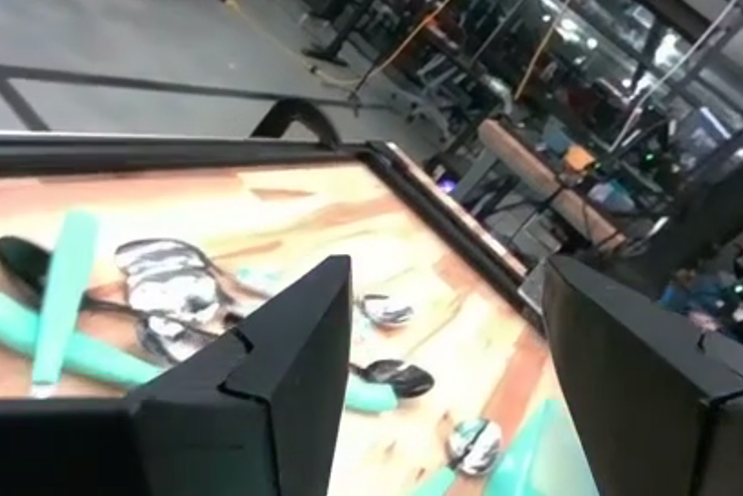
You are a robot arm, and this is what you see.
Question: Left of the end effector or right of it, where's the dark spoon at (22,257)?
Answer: Left, I think.

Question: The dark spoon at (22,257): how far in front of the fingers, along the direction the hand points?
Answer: About 16.9 cm along the axis.

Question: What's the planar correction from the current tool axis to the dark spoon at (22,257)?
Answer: Go 20.0 cm to the left and 8.3 cm down.

